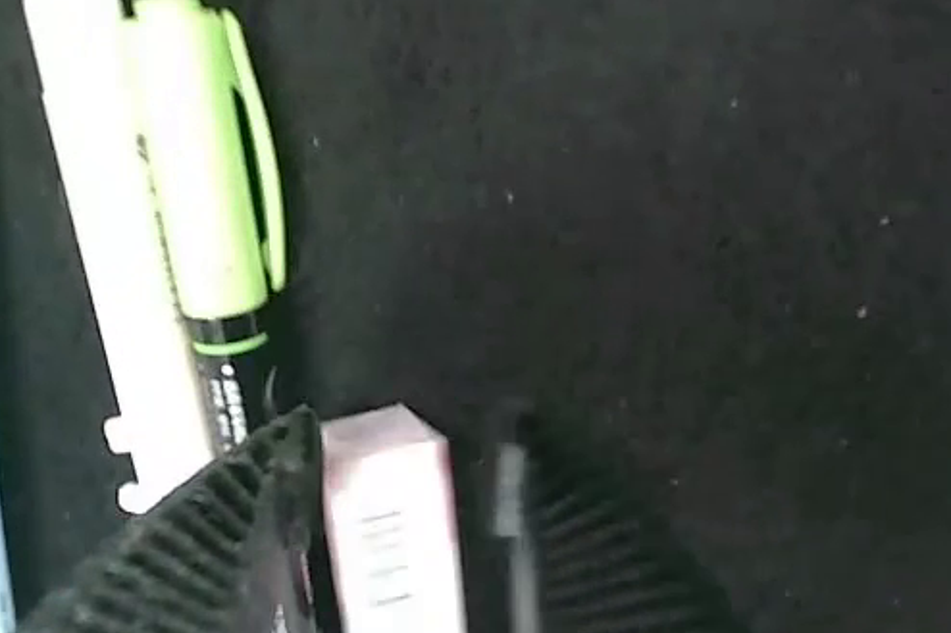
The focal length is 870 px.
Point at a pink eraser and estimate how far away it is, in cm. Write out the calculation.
Position in the image: (389, 522)
Edge pixels: (339, 603), (460, 591)
Size in the image = sqrt((460 - 339)^2 + (603 - 591)^2) = 122 px
True size: about 2.0 cm
Depth = focal length * true size / size in the image = 870 * 2.0 / 122 = 14.3 cm
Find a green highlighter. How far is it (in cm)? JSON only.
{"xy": [189, 50], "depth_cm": 11.5}
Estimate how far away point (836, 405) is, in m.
0.142
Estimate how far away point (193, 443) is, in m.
0.134
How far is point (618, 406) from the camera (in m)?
0.142
